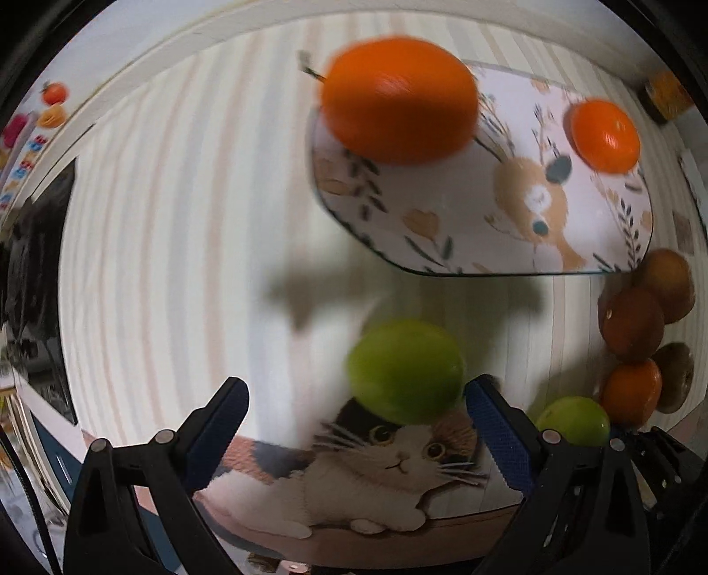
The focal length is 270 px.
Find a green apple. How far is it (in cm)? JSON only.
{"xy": [406, 368], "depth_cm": 11.8}
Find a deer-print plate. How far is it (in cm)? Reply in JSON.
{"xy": [514, 202], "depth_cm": 14.4}
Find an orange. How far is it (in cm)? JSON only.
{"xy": [399, 100], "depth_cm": 8.9}
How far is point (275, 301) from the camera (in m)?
0.165
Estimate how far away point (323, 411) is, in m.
0.163
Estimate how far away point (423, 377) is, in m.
0.116
